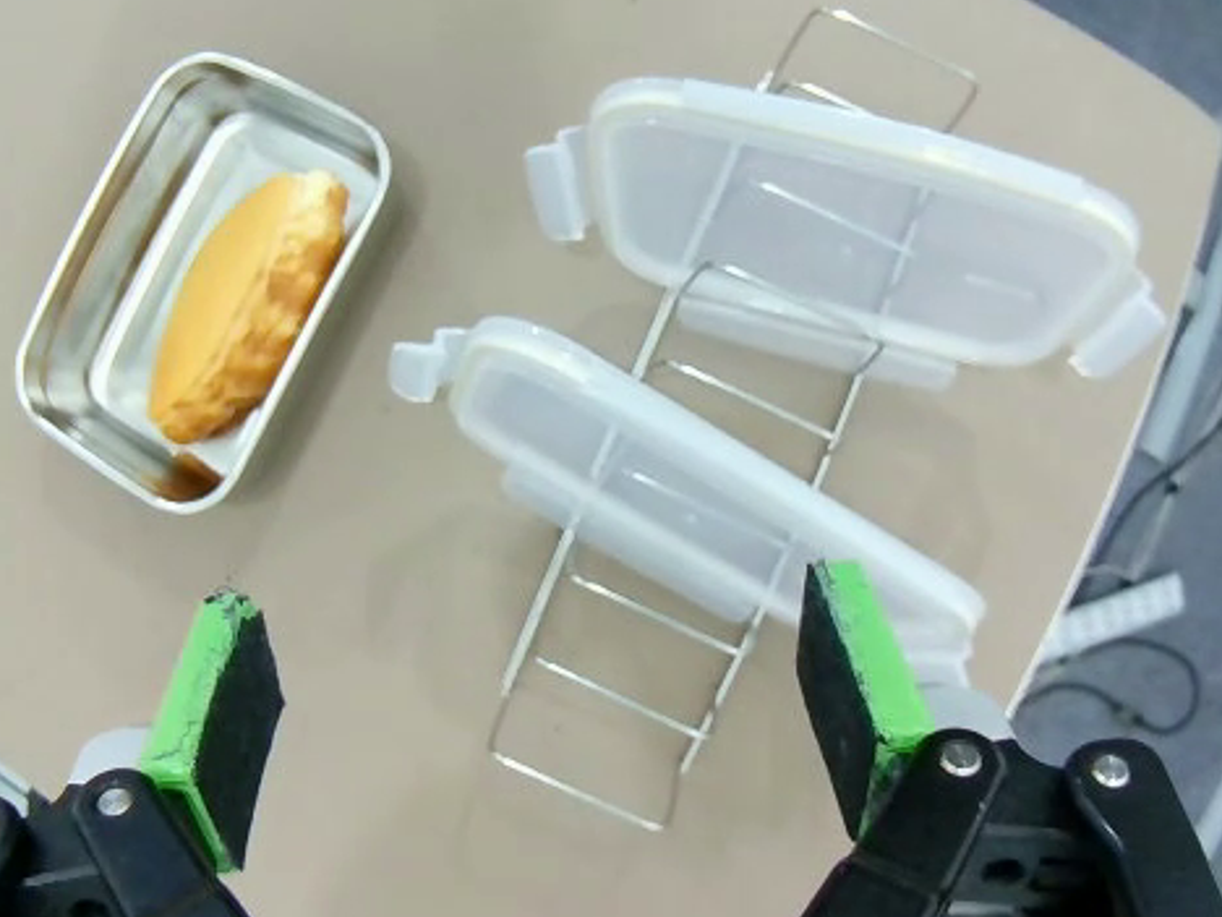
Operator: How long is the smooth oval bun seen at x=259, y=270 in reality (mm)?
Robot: About 137 mm.
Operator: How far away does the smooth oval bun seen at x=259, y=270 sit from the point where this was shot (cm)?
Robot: About 40 cm.
